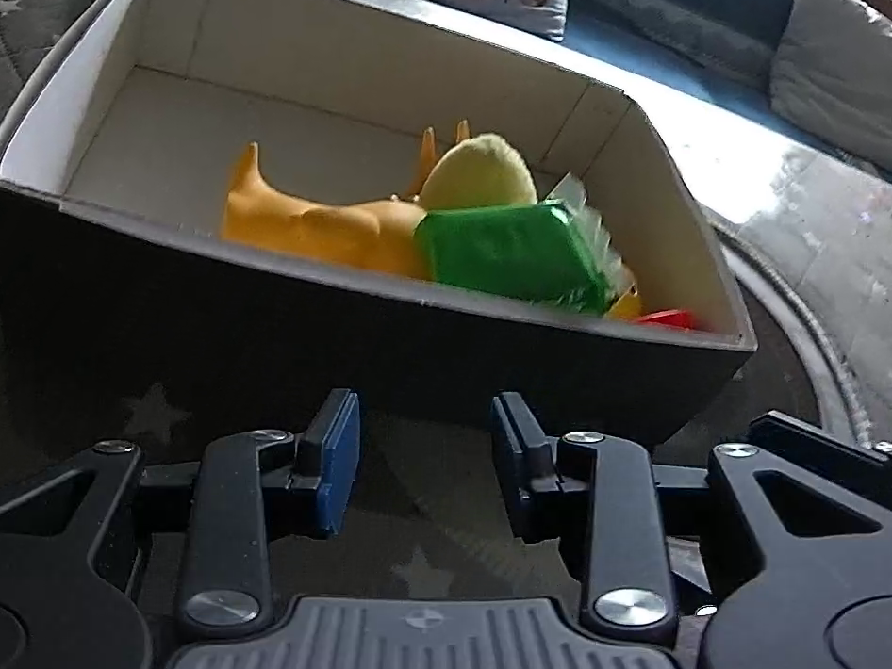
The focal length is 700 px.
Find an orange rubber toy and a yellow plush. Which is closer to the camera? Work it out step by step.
Orange rubber toy: at (311, 220), depth ≈ 23.9 cm
Yellow plush: at (479, 169), depth ≈ 28.5 cm
Comparison: 23.9 < 28.5
Closer: orange rubber toy
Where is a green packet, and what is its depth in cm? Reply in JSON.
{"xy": [502, 249], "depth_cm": 23.6}
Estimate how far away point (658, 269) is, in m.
0.32
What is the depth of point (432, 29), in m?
0.35
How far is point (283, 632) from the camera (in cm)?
5.8
